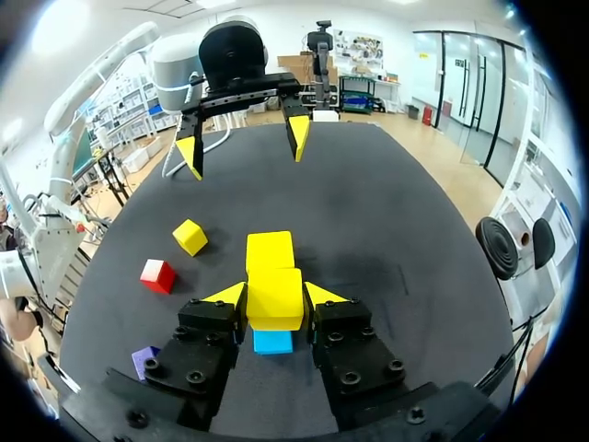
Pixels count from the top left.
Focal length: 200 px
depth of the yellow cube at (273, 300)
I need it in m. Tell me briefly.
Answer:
From the viewpoint of this photo, the yellow cube at (273, 300) is 0.090 meters away.
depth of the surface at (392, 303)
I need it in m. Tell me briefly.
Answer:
From the viewpoint of this photo, the surface at (392, 303) is 0.164 meters away.
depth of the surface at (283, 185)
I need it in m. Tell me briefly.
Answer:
From the viewpoint of this photo, the surface at (283, 185) is 0.324 meters away.
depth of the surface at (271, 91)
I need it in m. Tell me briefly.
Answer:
From the viewpoint of this photo, the surface at (271, 91) is 0.184 meters away.
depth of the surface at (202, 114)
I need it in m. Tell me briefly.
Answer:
From the viewpoint of this photo, the surface at (202, 114) is 0.184 meters away.
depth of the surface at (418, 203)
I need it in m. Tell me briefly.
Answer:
From the viewpoint of this photo, the surface at (418, 203) is 0.268 meters away.
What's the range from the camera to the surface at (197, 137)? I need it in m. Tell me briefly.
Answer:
The camera is separated from the surface at (197, 137) by 0.160 meters.
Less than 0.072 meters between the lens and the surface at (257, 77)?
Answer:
no
